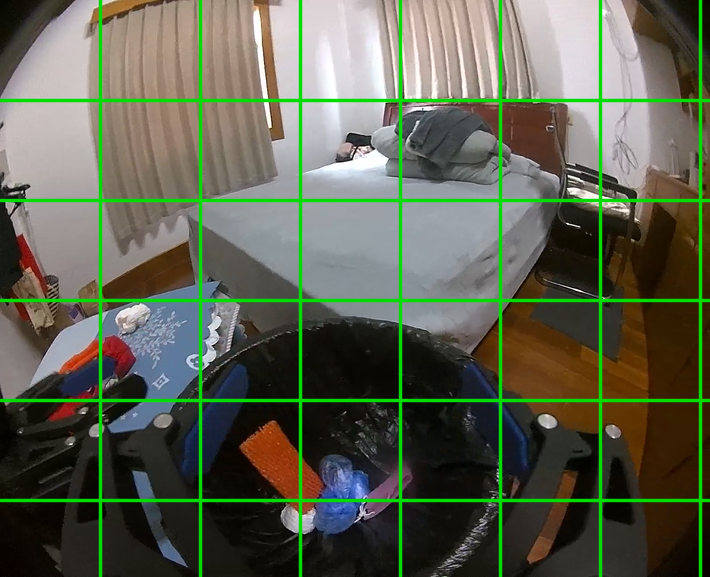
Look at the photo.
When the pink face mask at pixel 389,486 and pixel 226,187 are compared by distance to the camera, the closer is the pink face mask at pixel 389,486.
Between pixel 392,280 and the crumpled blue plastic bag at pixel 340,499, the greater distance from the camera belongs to pixel 392,280.
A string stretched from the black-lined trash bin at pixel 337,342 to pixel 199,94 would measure 2334 mm.
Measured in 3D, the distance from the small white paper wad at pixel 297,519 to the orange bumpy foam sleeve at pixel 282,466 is 83 mm.
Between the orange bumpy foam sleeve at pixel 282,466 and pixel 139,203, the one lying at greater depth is pixel 139,203.
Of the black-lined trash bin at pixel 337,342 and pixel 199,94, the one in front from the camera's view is the black-lined trash bin at pixel 337,342.
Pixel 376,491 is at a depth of 268 mm.
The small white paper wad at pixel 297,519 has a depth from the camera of 254 mm.
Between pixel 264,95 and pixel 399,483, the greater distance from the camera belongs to pixel 264,95.
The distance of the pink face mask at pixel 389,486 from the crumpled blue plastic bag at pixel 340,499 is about 76 mm.
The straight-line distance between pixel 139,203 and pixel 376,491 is 2285 mm.
